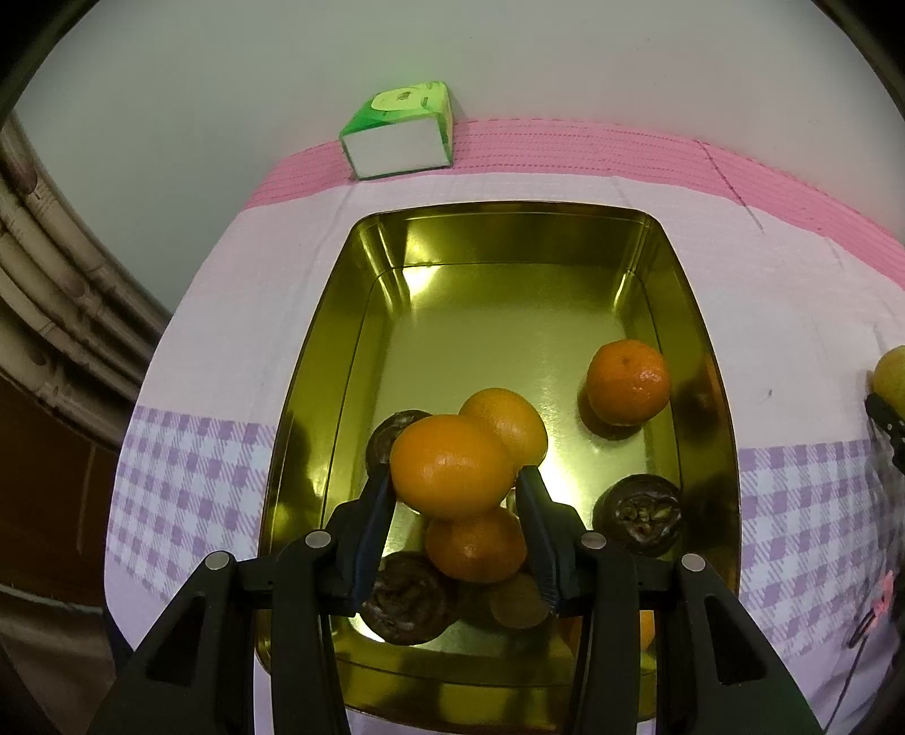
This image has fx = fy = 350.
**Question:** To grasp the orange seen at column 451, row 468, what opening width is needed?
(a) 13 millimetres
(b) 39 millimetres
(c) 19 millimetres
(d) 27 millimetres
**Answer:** b

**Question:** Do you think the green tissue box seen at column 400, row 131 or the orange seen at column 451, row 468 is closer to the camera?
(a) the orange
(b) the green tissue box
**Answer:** a

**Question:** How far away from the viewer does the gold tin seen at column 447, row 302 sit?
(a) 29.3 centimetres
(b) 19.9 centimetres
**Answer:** b

